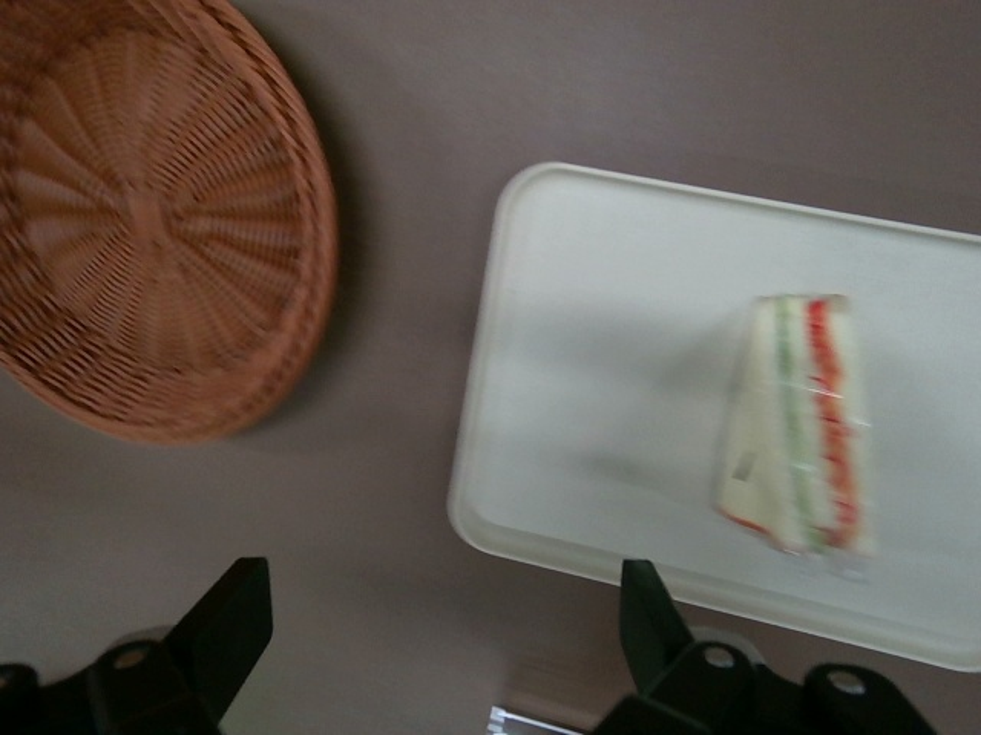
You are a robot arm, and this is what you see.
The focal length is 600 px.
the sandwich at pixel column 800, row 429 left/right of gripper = right
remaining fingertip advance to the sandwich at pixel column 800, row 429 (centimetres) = 16.3
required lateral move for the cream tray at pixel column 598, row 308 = right
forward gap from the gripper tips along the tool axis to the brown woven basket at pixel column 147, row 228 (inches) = 10.1
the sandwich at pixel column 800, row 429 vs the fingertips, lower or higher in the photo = higher
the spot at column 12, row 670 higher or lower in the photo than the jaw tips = lower
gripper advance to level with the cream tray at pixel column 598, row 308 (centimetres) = 21.7
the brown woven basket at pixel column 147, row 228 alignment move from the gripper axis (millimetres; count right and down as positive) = [-220, -110]
